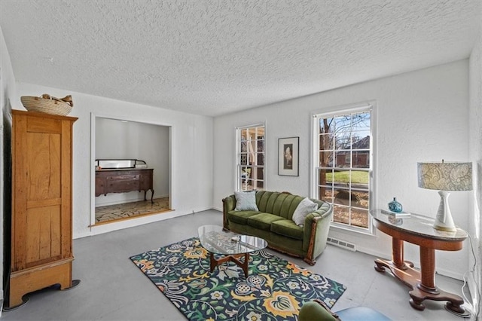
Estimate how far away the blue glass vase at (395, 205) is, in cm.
271.0
